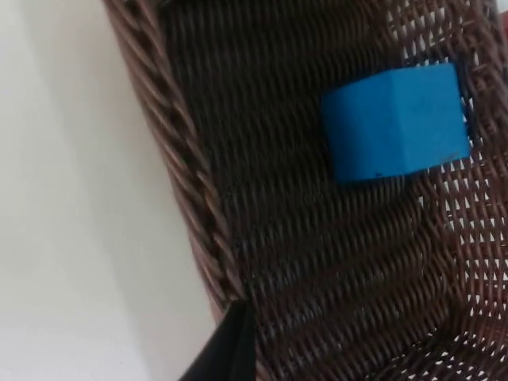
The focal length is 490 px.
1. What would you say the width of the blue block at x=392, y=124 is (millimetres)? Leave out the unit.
49
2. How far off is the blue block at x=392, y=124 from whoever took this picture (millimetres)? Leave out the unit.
229
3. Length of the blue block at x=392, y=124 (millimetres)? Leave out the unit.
79
